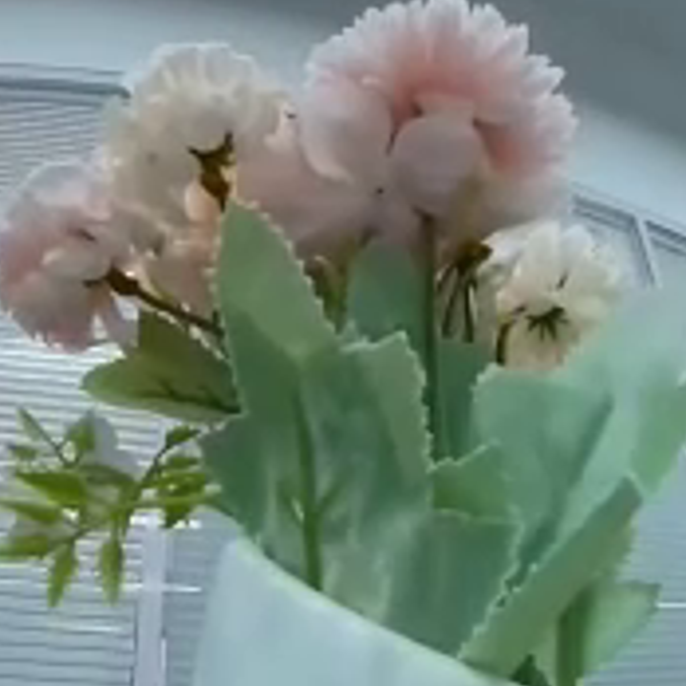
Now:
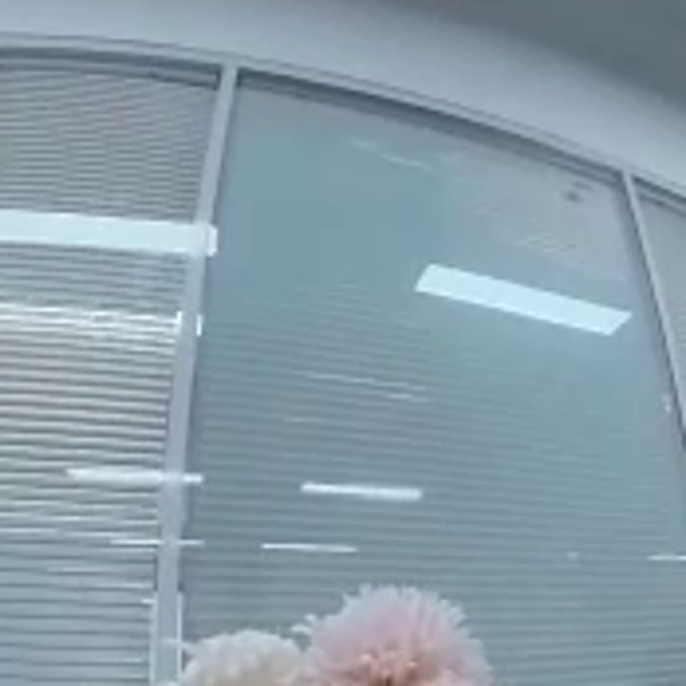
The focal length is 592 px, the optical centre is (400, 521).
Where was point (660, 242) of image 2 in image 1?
[674, 288]
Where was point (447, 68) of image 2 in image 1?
hidden
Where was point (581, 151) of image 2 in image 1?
[595, 193]
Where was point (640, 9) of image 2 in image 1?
[649, 52]
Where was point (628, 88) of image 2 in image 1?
[640, 130]
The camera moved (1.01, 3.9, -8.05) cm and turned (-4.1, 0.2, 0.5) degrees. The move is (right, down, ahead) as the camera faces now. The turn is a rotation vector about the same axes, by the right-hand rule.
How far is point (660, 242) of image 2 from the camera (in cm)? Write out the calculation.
Match in image 1: (674, 288)
Lens distortion: too large to triangulate
Depth by eye ≈ 145.5 cm
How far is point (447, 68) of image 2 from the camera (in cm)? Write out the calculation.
Match in image 1: hidden, so can't triangulate
Depth by eye ≈ 136.1 cm
